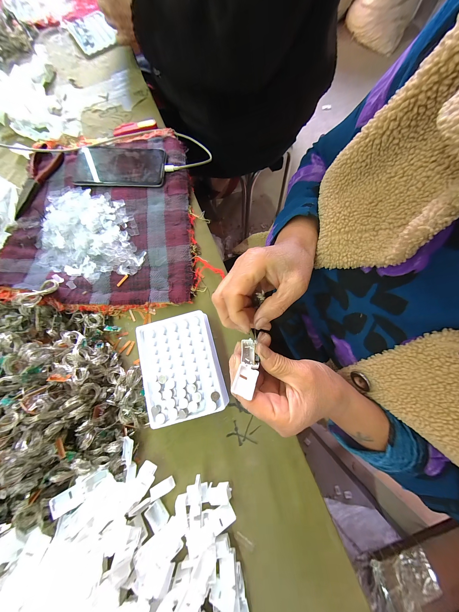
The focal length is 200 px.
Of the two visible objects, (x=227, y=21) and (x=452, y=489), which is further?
(x=227, y=21)

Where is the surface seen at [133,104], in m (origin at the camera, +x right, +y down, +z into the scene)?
(-0.204, -0.428, 0.426)

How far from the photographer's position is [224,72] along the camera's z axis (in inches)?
15.78

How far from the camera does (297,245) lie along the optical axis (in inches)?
8.57

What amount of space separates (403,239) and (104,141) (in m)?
0.503

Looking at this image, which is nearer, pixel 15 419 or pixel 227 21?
pixel 15 419

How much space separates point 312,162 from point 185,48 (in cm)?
35.0

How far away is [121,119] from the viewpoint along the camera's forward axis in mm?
414

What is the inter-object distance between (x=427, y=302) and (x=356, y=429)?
0.146 m

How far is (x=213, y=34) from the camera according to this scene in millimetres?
335

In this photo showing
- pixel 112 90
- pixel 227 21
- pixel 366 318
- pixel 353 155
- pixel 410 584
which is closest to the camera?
pixel 353 155

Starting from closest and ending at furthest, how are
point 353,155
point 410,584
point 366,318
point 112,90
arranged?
point 353,155 < point 366,318 < point 410,584 < point 112,90

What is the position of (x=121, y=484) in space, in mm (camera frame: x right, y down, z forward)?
(-126, 209, 233)

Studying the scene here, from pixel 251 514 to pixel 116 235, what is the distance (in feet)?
1.421

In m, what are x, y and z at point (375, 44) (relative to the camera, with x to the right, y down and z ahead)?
(1.048, -1.874, 1.435)

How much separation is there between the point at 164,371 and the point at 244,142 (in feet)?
2.166

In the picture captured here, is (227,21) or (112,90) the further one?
(112,90)

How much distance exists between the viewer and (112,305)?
303 mm

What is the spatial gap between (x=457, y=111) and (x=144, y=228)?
0.344 metres

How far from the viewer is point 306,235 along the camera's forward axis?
0.769 feet

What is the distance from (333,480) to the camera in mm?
888

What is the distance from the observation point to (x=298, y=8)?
1.175 ft

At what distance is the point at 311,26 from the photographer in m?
0.392
